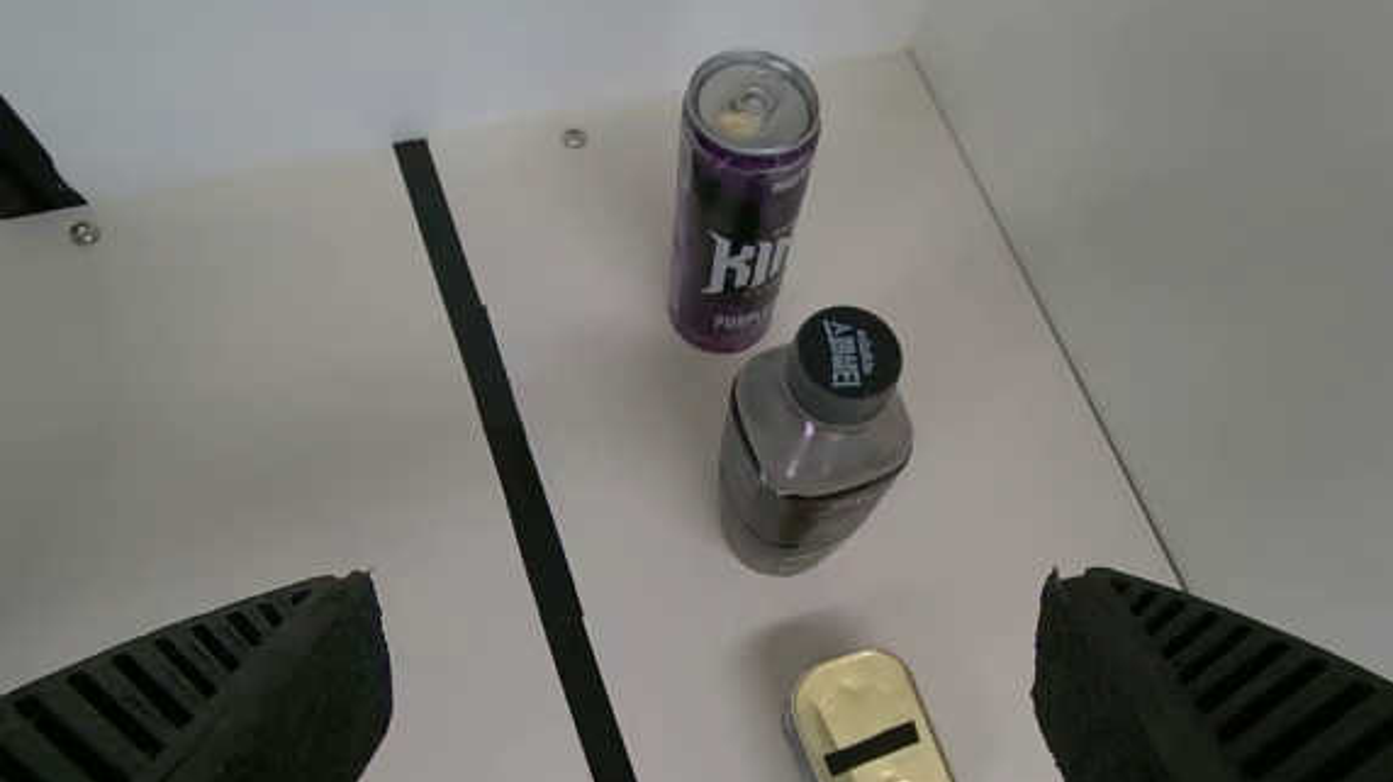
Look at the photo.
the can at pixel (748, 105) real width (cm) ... 5.3
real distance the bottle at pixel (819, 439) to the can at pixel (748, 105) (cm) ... 14.4
